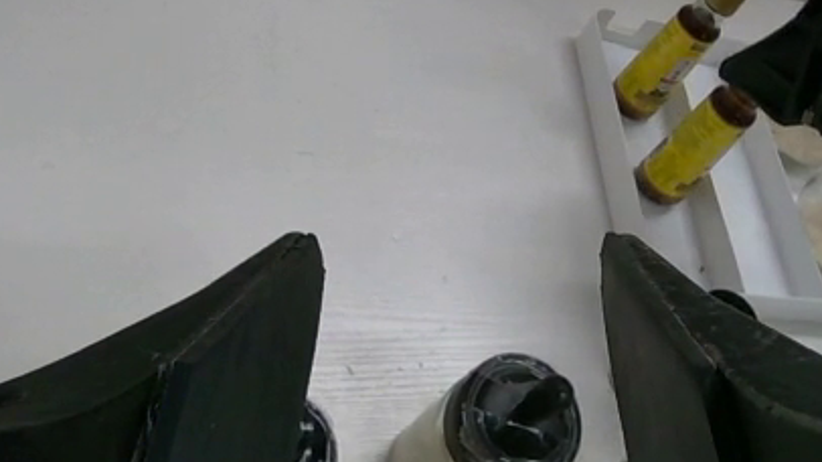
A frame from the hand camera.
Prompt: How much more forward travel do the fingers need to be level with the black-lidded jar at pixel 497,438?
Response: 4.5 cm

Prompt: Determine the left-right offset of the black-lidded jar at pixel 497,438 from the fingertips.
Response: right by 0.9 cm

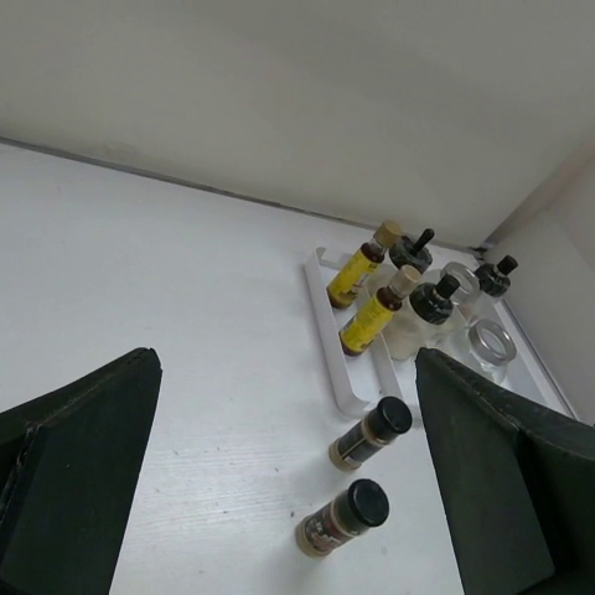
Prompt: How much more forward travel do the fingers need to be level with the black-lidded jar at pixel 358,508?
Response: 3.9 cm

Prompt: Determine the left-right offset of the black-lidded jar at pixel 358,508 from the fingertips.
Response: right by 5.0 cm

